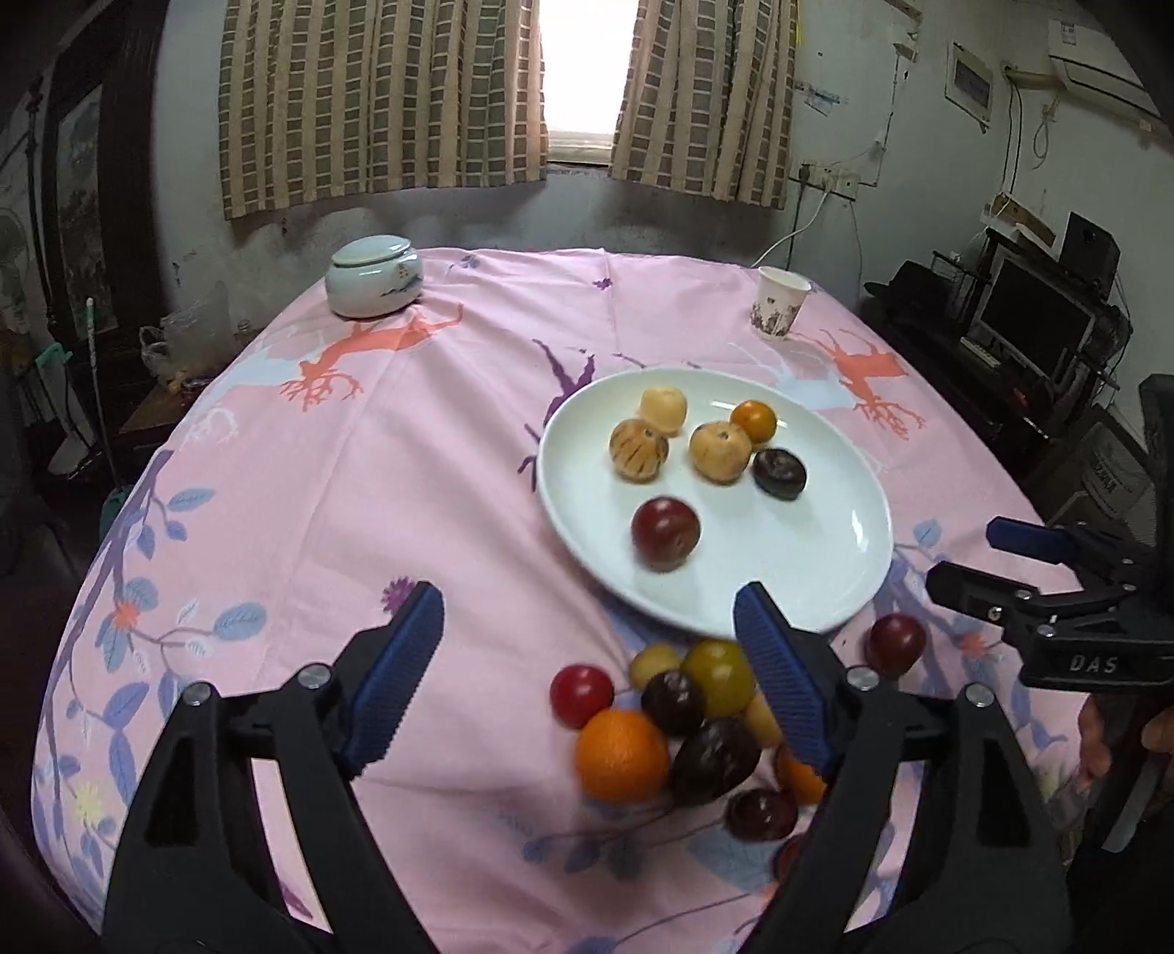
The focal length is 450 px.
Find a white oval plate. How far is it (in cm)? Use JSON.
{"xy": [821, 551], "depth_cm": 28.0}
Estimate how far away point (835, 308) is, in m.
0.632
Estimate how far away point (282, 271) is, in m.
1.013
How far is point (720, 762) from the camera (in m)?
0.153
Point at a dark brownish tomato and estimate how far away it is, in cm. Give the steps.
Pixel: (666, 528)
Edge pixels: (641, 559), (686, 503)
Size in the image = sqrt((686 - 641)^2 + (559 - 503)^2) = 72 px
Physical size ≈ 4.0 cm
Distance = focal length * physical size / size in the image = 450 * 4.0 / 72 = 25.0 cm
